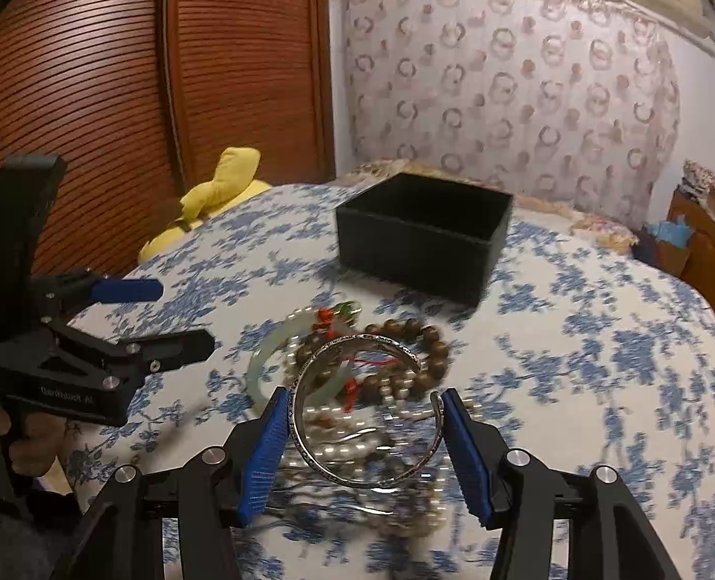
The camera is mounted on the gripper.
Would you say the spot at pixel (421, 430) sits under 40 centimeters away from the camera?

yes

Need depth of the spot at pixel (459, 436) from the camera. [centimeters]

8.6

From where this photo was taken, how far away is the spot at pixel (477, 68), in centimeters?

153.2

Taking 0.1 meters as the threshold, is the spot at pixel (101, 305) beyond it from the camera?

yes

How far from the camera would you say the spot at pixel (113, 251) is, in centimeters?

68.1

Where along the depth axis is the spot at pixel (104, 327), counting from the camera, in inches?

9.3

